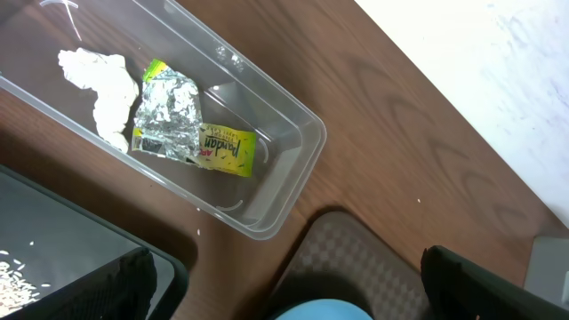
Would a rule saying the gripper must be to the right of the silver wrapper, in the camera's view, be satisfied?
Answer:
Yes.
Does the silver wrapper appear somewhere other than left of the photo's centre?
Answer:
No.
